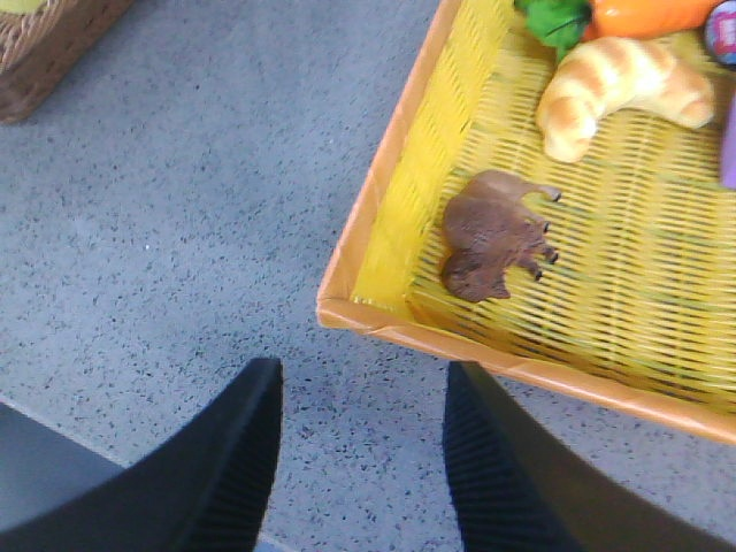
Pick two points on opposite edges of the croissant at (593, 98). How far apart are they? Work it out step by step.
Physical span ≈ 10.3 cm
Edge pixels: (536, 114), (695, 70)
Span in pixels = √((695 − 536)² + (114 − 70)²) = 165 px
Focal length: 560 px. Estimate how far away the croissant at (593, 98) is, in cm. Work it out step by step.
Distance = focal length × physical span / span in pixels = 560 × 10.3 / 165 = 35.0 cm
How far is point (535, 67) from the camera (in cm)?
39.1
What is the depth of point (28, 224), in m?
0.35
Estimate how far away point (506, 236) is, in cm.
29.1
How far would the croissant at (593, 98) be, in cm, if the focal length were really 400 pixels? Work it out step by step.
Distance = focal length × physical span / span in pixels = 400 × 10.3 / 165 = 25.0 cm
